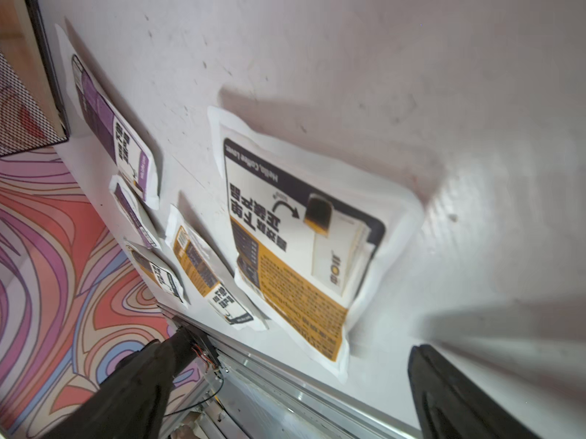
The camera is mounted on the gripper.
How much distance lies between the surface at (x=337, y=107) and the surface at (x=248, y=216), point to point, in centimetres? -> 7.3 cm
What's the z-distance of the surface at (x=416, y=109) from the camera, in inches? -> 2.6 in
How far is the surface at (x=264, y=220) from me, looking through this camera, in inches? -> 4.9 in
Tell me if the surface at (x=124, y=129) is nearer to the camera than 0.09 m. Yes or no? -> No
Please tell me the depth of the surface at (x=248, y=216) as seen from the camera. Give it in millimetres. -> 133 mm
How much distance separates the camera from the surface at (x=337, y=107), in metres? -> 0.079 m
